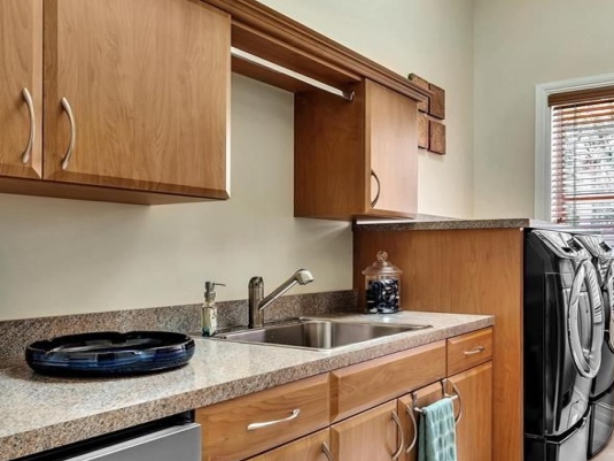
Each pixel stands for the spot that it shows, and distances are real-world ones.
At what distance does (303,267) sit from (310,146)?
1.72ft

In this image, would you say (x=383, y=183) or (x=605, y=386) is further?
(x=605, y=386)

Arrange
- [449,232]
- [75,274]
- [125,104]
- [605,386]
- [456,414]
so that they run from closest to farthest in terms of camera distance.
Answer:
[125,104]
[75,274]
[456,414]
[449,232]
[605,386]

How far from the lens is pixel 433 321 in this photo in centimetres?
240

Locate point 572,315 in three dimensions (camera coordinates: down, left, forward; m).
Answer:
(0.36, -1.13, 2.56)

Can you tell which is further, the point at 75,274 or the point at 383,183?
the point at 383,183

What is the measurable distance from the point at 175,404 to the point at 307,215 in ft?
4.97

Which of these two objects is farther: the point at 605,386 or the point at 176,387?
the point at 605,386

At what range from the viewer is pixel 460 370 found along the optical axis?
7.62 ft

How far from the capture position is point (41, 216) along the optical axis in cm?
169

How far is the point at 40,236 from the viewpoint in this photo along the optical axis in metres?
1.69

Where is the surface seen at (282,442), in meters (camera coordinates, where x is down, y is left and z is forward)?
(0.52, 0.06, 1.47)

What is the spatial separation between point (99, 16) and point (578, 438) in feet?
8.61

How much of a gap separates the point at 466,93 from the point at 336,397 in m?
3.03

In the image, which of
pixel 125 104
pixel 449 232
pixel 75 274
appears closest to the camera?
pixel 125 104

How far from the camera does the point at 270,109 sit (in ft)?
8.23

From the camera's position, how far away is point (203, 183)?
5.55ft

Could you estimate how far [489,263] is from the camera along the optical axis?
8.48 feet

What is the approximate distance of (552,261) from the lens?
2.46 metres

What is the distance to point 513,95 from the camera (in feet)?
13.4

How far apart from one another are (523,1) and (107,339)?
363 cm

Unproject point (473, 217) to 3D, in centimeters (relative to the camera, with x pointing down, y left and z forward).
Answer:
(-9, -116, 423)

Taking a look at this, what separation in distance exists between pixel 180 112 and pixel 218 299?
33.1 inches
